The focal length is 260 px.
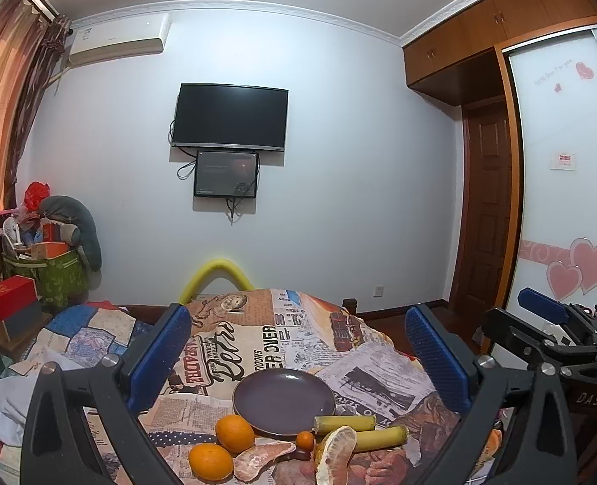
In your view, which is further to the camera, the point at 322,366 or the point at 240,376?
the point at 322,366

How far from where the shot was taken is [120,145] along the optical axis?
1.332m

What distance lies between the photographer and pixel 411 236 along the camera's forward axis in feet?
6.756

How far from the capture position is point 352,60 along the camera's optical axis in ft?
5.400

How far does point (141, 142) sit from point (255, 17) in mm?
1270

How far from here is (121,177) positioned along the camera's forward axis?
54.10 inches

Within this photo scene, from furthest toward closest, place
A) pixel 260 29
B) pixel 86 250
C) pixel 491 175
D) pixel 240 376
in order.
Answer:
pixel 491 175 > pixel 260 29 > pixel 86 250 > pixel 240 376

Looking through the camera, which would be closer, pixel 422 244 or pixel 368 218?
pixel 368 218

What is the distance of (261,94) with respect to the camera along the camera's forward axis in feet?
4.821

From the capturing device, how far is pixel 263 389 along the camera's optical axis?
1.517 ft

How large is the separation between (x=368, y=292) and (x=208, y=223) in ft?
4.401

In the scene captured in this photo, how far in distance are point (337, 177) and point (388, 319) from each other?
1.284 m

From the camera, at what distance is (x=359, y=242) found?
6.308 feet

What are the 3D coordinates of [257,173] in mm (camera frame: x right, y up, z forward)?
(-257, 430, 1564)

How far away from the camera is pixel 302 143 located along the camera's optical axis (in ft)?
5.484

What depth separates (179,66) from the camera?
1.336m

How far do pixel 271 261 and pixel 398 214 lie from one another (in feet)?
3.535

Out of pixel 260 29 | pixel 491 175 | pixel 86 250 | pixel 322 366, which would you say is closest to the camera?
pixel 322 366

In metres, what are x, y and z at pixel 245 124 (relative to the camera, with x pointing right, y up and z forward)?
(-0.338, 0.739, 1.479)

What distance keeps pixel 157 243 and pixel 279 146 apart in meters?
1.020

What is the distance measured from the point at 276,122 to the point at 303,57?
0.623m

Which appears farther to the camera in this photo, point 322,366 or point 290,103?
point 290,103

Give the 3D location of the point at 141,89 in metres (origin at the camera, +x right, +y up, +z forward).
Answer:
(-1.087, 1.034, 1.294)
